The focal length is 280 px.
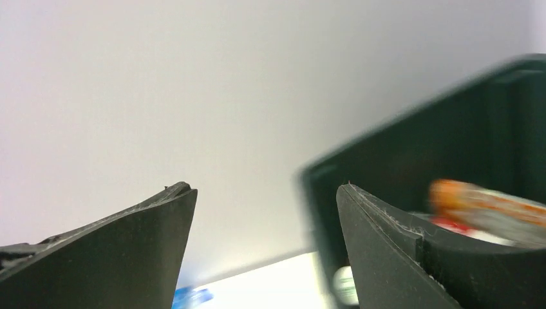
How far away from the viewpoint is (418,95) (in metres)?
0.459

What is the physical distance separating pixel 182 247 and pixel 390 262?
0.298 ft

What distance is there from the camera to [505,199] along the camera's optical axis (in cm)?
32.0

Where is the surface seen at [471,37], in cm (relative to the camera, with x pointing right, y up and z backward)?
(29.5, 17.2, -40.6)

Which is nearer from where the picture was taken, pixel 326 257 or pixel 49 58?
pixel 326 257

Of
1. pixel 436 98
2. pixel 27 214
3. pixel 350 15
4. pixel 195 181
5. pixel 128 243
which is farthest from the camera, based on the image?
pixel 27 214

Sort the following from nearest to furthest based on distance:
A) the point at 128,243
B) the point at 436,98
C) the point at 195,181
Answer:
1. the point at 128,243
2. the point at 436,98
3. the point at 195,181

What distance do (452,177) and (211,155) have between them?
0.401 m

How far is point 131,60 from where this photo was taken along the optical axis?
435 mm

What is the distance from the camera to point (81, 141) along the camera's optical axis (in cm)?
52.5

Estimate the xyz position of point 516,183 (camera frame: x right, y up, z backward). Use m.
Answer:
(0.353, -0.042, -0.398)

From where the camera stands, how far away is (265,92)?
0.461 m

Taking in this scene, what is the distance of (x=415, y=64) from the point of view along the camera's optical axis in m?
0.431

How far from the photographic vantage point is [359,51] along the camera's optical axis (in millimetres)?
420

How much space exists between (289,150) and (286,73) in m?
0.150

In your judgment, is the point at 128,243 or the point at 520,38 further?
the point at 520,38

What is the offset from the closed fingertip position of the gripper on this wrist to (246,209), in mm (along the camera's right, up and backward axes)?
(-51, -104, -467)

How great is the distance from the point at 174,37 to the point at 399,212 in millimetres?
416

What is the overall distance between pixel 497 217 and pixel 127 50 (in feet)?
1.795

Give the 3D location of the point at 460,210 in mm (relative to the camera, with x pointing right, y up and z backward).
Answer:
(242, -73, -354)

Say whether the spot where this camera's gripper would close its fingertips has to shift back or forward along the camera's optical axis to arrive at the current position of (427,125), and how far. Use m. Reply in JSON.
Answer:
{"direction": "forward", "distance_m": 0.205}

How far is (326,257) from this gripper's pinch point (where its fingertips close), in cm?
14.0

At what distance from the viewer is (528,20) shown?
1.290 ft

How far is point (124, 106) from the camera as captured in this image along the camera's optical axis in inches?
18.92

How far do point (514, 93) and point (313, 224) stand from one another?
0.293m

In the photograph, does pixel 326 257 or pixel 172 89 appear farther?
pixel 172 89

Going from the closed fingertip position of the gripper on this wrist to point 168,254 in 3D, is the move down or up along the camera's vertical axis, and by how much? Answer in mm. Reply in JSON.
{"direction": "down", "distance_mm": 23}
